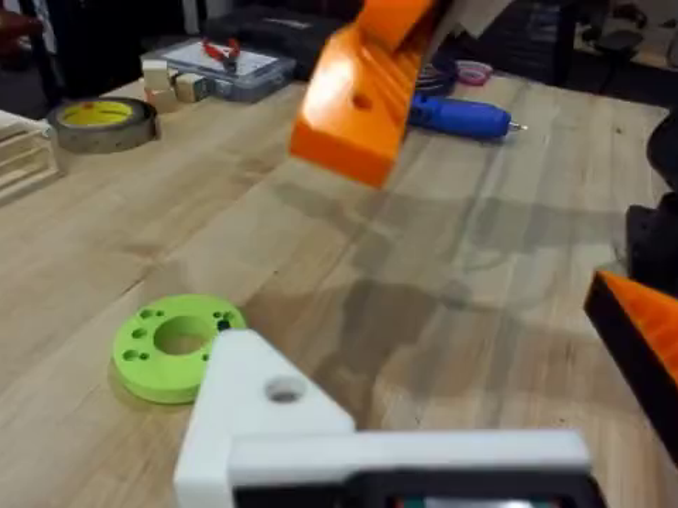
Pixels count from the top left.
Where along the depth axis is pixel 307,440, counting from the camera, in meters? 0.10 m
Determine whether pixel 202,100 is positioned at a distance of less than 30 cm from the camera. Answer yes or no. no
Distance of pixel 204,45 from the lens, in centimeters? 80 cm
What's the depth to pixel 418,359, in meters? 0.37 m
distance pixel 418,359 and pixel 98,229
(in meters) 0.32 m
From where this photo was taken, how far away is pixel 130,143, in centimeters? 61 cm
